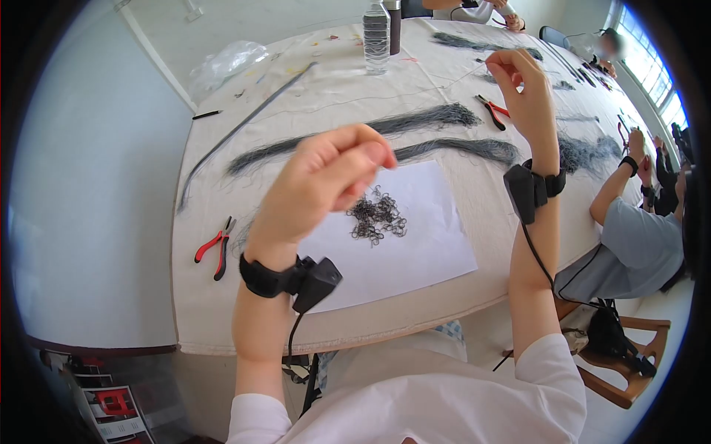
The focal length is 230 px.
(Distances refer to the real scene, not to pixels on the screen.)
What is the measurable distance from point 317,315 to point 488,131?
1.612 ft

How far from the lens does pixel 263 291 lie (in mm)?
193

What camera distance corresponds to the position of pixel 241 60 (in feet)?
1.64

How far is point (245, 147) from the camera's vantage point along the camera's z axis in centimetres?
43.4

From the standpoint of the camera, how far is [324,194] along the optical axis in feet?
0.50

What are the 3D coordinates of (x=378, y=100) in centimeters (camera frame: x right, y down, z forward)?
(5.1, -27.3, 44.7)

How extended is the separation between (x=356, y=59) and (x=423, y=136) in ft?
1.12

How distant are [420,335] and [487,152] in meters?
0.40

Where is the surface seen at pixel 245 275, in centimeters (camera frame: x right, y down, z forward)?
(-10.2, 4.9, 19.1)

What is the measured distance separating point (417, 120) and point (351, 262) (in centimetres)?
30.9

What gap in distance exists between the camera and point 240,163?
16.00 inches

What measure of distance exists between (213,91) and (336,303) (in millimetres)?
718

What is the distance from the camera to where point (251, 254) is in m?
0.18

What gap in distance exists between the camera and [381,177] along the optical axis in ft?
1.27

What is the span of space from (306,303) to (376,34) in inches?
21.38

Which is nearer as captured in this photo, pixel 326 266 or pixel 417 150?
pixel 326 266

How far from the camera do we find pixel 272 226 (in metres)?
0.16

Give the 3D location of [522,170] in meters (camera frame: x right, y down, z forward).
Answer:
(0.184, -0.058, 0.194)

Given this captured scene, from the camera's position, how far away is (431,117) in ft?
1.37
